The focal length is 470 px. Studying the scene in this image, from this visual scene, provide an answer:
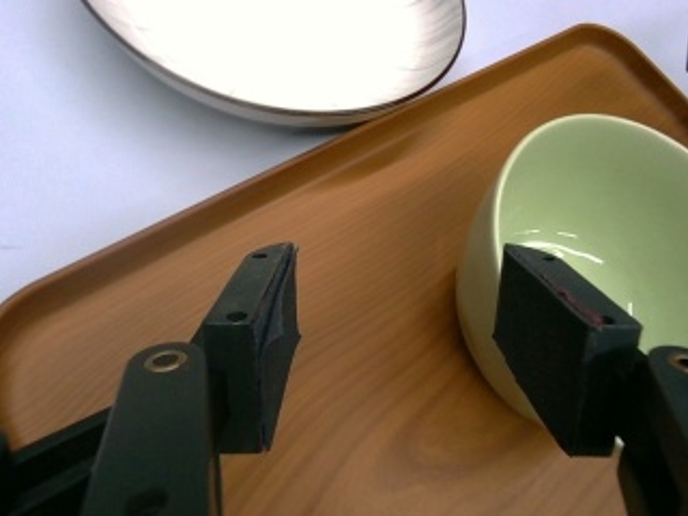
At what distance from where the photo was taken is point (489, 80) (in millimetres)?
304

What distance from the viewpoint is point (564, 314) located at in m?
0.078

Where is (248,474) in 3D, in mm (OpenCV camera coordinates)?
(-37, 83, 180)

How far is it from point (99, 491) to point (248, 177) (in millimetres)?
209

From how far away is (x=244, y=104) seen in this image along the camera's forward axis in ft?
0.745

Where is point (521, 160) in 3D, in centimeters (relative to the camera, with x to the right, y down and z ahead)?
(7.9, -4.4, 20.6)

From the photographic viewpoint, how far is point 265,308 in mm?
81

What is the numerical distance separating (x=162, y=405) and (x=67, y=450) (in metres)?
0.019

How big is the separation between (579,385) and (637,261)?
0.687ft

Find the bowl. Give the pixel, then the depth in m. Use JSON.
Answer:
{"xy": [639, 259], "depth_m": 0.245}

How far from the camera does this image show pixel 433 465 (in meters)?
0.209

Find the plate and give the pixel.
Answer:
(295, 54)

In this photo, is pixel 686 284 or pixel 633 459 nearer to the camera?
pixel 633 459

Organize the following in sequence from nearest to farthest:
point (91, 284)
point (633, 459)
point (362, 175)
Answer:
point (633, 459) < point (91, 284) < point (362, 175)

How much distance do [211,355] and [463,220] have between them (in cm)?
21.1

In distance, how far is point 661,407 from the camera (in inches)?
2.43

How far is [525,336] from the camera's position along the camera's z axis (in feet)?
0.298

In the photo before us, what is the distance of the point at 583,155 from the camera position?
0.224 meters

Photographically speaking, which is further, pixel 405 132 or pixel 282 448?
pixel 405 132
